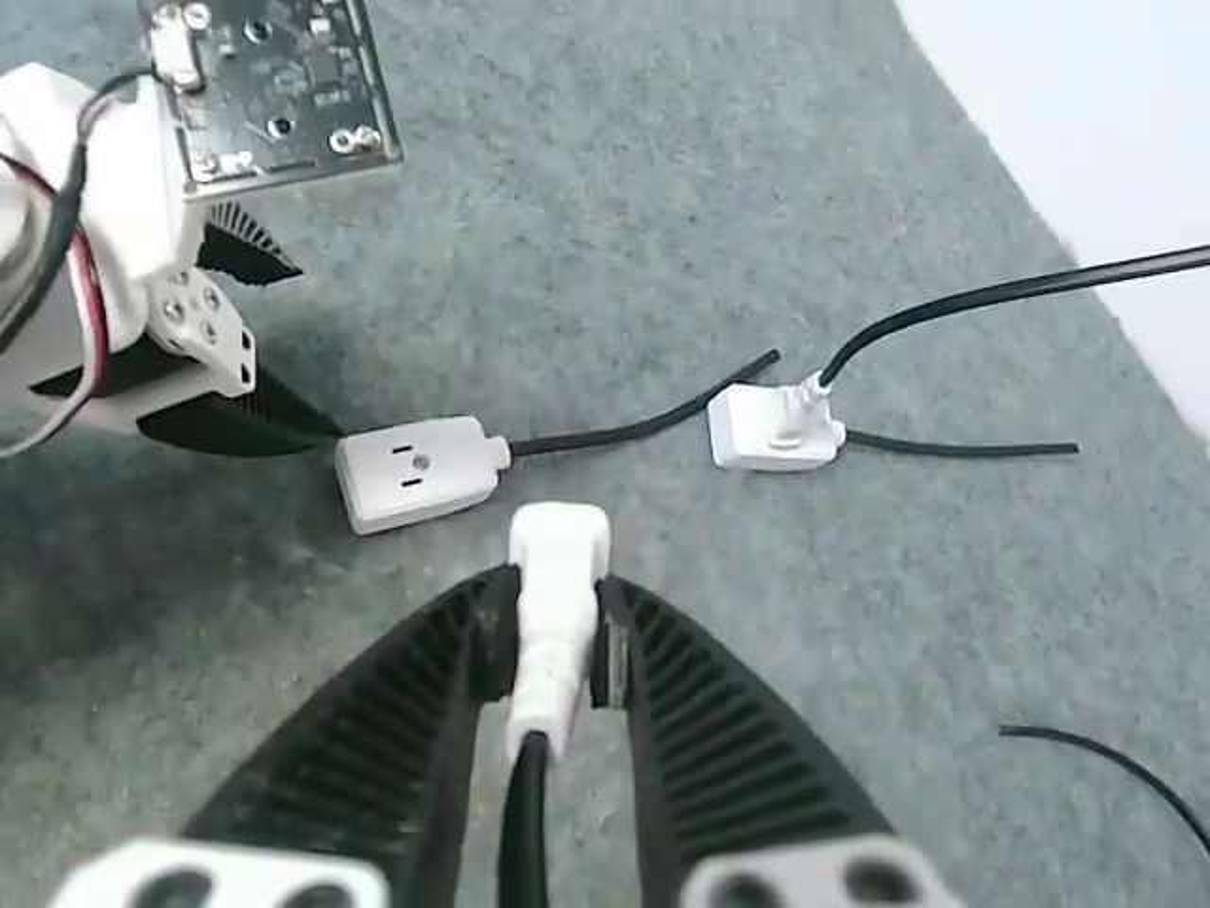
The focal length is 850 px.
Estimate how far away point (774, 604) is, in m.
0.330
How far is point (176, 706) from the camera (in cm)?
25.2
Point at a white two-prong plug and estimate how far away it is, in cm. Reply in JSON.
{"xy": [779, 430], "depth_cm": 33.6}
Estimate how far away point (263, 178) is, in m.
0.162
